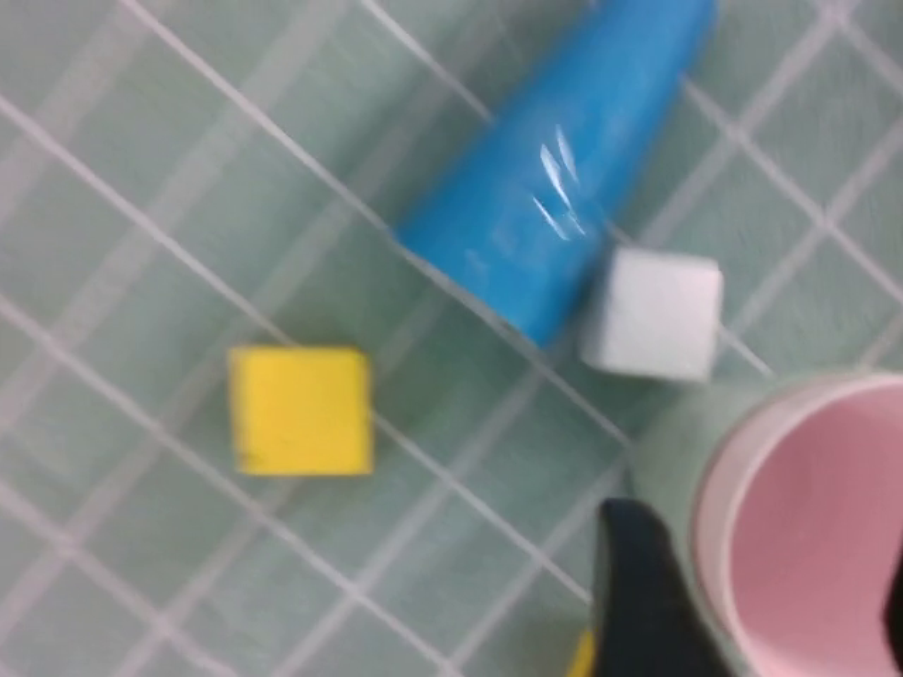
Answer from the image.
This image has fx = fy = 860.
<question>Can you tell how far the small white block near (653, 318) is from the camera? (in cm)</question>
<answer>Approximately 27.3 cm.</answer>
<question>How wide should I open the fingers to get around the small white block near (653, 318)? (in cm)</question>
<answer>Approximately 4.0 cm.</answer>
